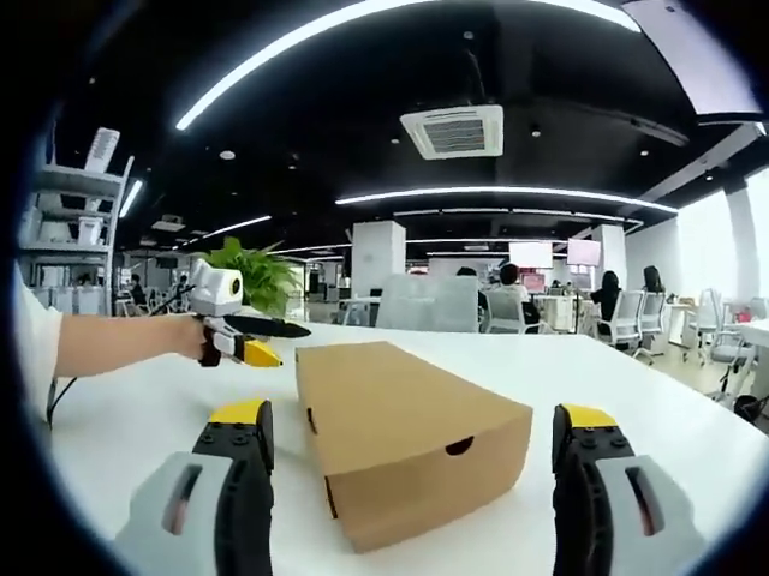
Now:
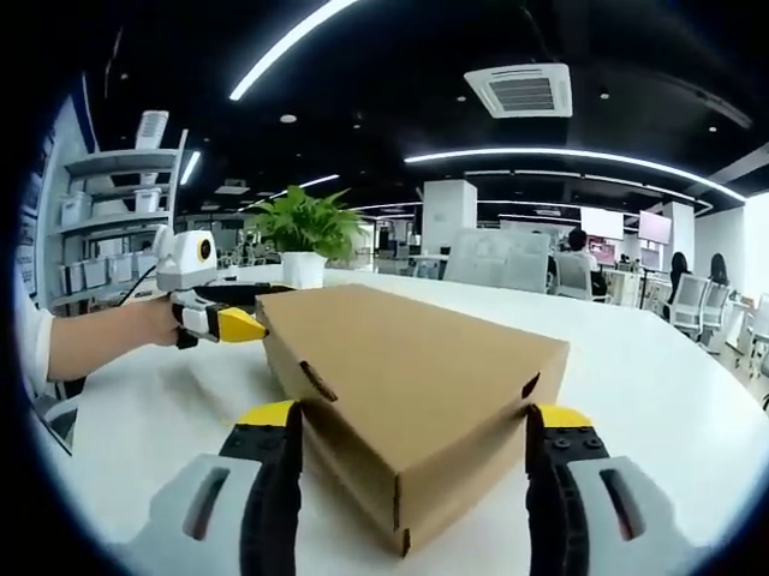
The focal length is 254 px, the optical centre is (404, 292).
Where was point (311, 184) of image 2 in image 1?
[244, 224]
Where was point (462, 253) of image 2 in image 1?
[394, 295]
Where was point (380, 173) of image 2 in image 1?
[311, 214]
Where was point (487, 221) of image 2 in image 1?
[415, 260]
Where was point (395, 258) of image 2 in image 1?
[326, 301]
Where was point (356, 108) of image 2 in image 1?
[293, 149]
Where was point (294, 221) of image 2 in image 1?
hidden
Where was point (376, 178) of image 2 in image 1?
[307, 219]
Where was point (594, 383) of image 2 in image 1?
hidden
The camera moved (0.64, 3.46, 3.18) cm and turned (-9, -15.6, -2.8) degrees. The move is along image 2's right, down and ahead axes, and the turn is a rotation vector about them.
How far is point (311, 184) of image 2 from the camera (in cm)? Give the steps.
Same point in image 1: (244, 224)
Lens distortion: too large to triangulate
Depth by eye ≈ 488.5 cm
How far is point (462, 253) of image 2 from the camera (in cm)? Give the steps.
Same point in image 1: (394, 295)
Lens distortion: small
With the camera's turn undone = (394, 295) rotated by (9, 15.6, 2.8) degrees = (466, 255)
Disparity in x = 466 − 462 = 4 px, too small to triangulate
Depth by eye ≈ 111.2 cm
